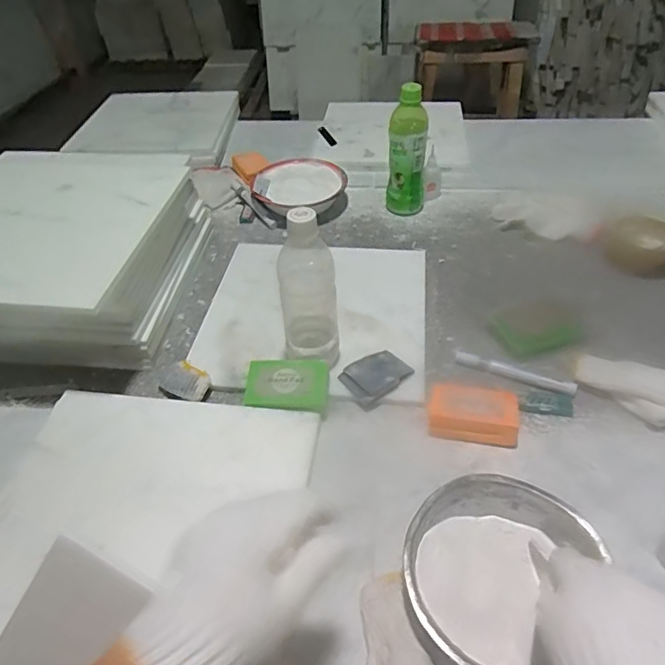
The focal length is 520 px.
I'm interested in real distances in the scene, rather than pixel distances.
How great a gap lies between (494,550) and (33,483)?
0.45 m

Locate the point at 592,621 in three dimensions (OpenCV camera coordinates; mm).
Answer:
(163, 181, 326)

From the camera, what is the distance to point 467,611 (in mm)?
418

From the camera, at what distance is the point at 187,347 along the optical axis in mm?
685

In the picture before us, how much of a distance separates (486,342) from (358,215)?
0.34m

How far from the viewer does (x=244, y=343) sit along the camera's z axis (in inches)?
27.04

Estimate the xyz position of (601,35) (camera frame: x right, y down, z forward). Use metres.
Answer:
(1.211, -1.335, 2.348)

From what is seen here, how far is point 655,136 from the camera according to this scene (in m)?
1.04

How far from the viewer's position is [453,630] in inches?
15.95

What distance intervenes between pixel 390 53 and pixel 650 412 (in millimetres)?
2406

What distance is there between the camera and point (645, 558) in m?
0.46

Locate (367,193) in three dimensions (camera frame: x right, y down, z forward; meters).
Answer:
(0.062, -0.250, 0.943)

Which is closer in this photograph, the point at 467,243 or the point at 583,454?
the point at 583,454

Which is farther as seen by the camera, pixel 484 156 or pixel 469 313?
pixel 484 156

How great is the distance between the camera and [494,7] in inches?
93.69

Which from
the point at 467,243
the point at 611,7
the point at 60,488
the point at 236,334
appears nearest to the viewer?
the point at 60,488

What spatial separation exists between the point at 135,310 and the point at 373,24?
2.34 m

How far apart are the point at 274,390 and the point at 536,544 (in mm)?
303

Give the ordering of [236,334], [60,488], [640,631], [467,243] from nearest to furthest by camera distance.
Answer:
[640,631]
[60,488]
[236,334]
[467,243]

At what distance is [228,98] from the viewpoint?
1.16 m

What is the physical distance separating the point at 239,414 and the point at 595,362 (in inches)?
16.86

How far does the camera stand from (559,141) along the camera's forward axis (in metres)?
1.06

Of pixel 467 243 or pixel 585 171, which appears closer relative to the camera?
pixel 467 243
